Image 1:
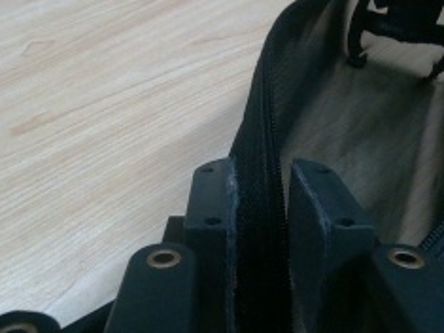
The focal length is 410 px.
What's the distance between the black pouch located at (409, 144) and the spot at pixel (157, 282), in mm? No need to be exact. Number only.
181

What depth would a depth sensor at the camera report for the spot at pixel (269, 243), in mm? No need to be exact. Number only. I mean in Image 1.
92

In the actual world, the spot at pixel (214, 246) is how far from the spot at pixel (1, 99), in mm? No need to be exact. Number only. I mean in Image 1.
200

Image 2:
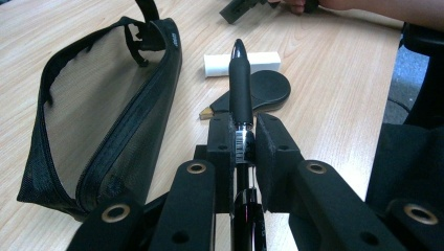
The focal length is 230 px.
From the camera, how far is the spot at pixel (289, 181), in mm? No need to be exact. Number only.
80

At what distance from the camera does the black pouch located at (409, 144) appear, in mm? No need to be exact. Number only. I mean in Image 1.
210

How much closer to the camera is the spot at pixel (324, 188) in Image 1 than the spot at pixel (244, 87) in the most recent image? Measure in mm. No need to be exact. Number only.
44

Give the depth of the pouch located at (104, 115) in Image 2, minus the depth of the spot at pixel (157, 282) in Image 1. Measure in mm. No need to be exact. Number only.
177

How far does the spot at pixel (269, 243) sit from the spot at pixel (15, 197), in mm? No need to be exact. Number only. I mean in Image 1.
145

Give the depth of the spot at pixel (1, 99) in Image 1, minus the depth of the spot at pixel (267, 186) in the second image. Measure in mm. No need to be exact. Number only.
145

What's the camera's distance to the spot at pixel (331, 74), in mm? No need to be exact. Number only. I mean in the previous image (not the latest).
238

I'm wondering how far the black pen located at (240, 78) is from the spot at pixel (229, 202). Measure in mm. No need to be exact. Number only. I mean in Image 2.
77

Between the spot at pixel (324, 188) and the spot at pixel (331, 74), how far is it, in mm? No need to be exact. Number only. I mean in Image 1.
164

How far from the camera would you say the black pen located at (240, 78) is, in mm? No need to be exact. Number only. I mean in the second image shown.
136

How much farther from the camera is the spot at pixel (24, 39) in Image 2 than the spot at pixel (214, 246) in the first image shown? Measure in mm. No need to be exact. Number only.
250

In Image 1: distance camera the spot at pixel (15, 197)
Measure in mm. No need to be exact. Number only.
190

